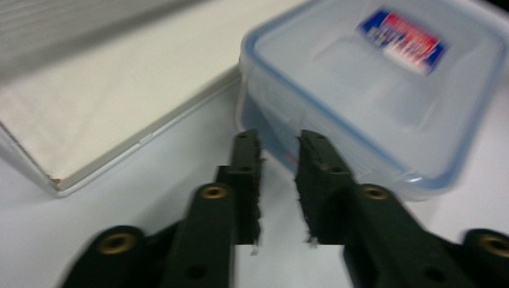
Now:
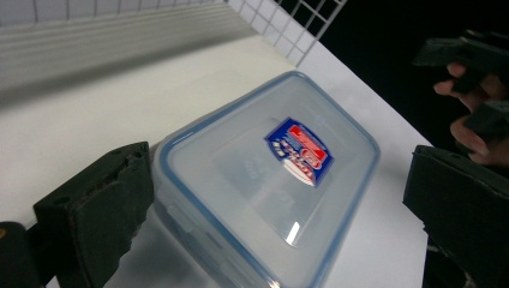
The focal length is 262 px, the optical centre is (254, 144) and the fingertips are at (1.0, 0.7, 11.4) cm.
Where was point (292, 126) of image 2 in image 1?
[387, 16]
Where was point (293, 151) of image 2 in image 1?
[393, 40]
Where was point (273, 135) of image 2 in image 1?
[365, 26]
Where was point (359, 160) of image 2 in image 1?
[483, 48]
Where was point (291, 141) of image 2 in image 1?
[388, 30]
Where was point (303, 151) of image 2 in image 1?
[406, 39]
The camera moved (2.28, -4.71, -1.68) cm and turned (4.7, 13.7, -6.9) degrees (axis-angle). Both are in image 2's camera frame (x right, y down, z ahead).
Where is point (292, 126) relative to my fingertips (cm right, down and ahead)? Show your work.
Same point in image 1: (387, 16)
Lens distortion: small
With the camera's turn undone = (387, 16) rotated by (-4.7, -13.7, 6.9) degrees = (324, 63)
Disparity in y = 63 - 126 = -63 px
Pixels from centre = 63 - 144 = -81 px
Depth = (focal length × move down - pixels from centre × move ahead) / disparity = (262 × (-4.71) - (-81) × (-1.68)) / (-63) = (-1234.02 - 136.08) / (-63) = -1370.1 / (-63) = 21.7 cm
Right of the camera = (x - centre x) × depth / focal length = (292 - 254) × 21.7 / 262 = 3.1 cm
Down from the camera = (y - centre y) × depth / focal length = (126 - 144) × 21.7 / 262 = -1.5 cm
From the fingertips = (right, down, depth) - fingertips = (3.1, -1.5, 21.7) - (1.0, 0.7, 11.4) = (2.1, -2.2, 10.3) cm
Between the fingers? no
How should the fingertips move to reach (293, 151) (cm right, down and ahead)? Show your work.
Same point in image 1: (393, 40)
Lens distortion: small
With the camera's turn undone = (393, 40) rotated by (-4.7, -13.7, 6.9) degrees = (327, 84)
Disparity in y = 84 - 151 = -67 px
Pixels from centre = 84 - 144 = -60 px
Depth = (focal length × move down - pixels from centre × move ahead) / disparity = (262 × (-4.71) - (-60) × (-1.68)) / (-67) = (-1234.02 - 100.8) / (-67) = -1334.82 / (-67) = 19.9 cm
Right of the camera = (x - centre x) × depth / focal length = (293 - 254) × 19.9 / 262 = 3.0 cm
Down from the camera = (y - centre y) × depth / focal length = (151 - 144) × 19.9 / 262 = 0.5 cm
From the fingertips = (right, down, depth) - fingertips = (3.0, 0.5, 19.9) - (1.0, 0.7, 11.4) = (2.0, -0.2, 8.5) cm
Between the fingers? no
